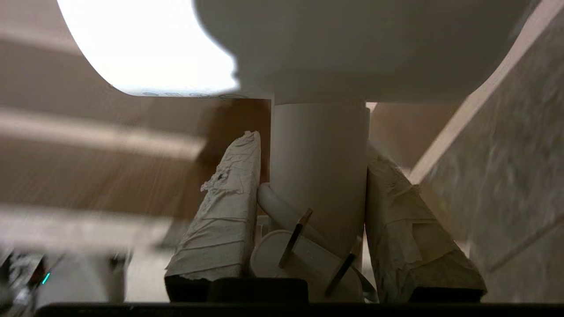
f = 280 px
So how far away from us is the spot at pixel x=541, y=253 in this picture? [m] 0.258
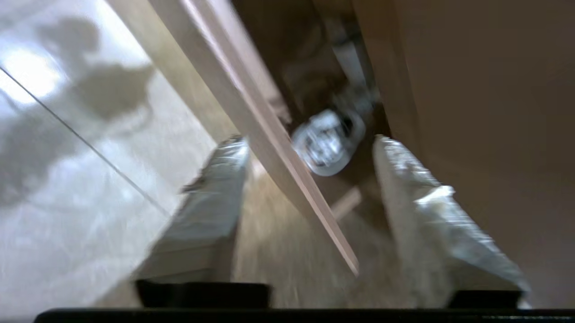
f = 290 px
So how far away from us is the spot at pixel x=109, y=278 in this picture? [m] 0.771
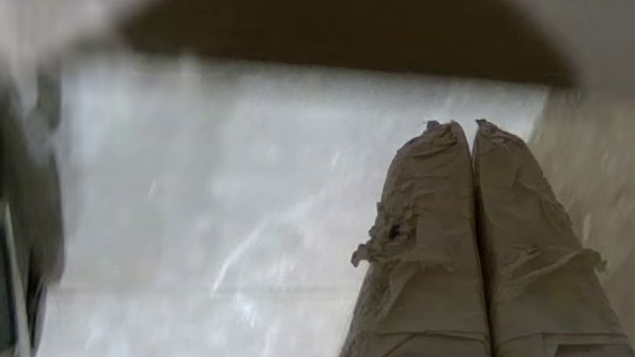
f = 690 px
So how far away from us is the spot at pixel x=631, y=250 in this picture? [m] 0.511
